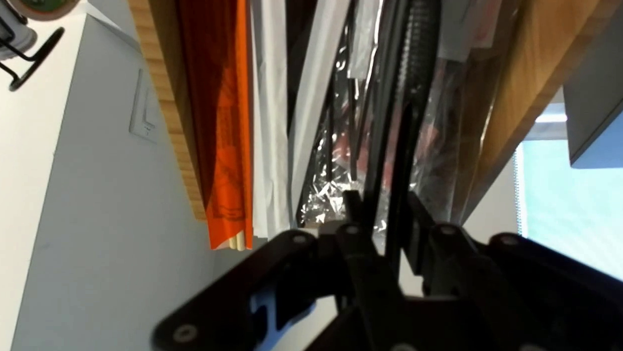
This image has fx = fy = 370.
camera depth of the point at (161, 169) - 71.7 centimetres.
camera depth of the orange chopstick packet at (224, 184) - 21.2 centimetres.
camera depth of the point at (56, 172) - 49.4 centimetres.
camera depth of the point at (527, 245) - 11.7 centimetres.
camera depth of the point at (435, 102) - 18.6 centimetres.
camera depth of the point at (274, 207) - 22.3 centimetres.
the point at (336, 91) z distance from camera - 19.3 centimetres.
